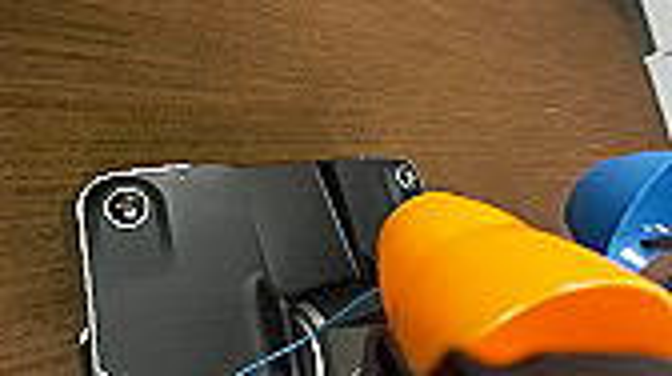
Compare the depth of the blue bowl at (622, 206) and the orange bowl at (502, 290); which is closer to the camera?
The orange bowl

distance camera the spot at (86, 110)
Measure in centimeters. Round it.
72 cm

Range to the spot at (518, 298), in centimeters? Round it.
11 cm

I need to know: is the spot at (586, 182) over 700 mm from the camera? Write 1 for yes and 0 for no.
0

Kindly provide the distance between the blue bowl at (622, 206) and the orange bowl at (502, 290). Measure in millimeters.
255 mm

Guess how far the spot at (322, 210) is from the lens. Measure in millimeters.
698 mm

